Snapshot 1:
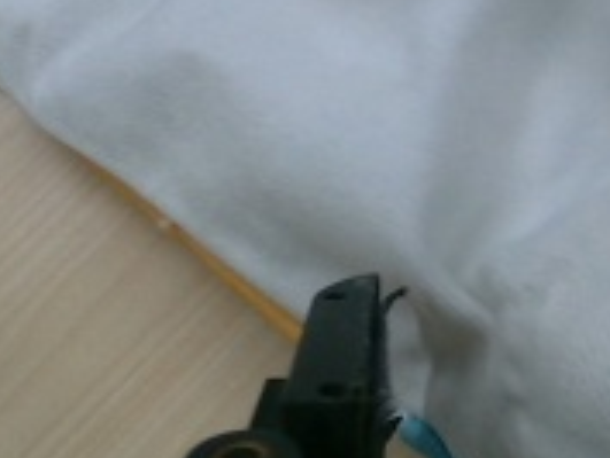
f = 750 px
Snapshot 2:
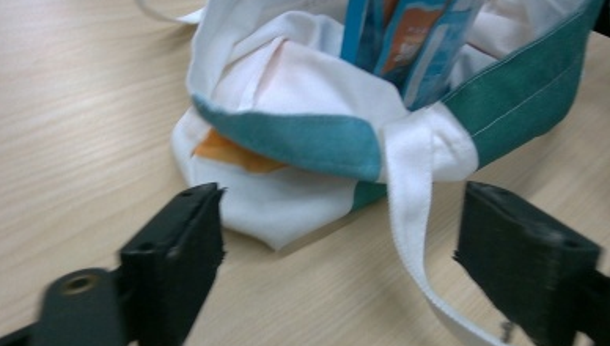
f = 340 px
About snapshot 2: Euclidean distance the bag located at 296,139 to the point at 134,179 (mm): 113
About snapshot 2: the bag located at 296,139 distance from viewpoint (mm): 160
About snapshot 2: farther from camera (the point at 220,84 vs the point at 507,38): point at 507,38
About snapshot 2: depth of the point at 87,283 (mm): 64
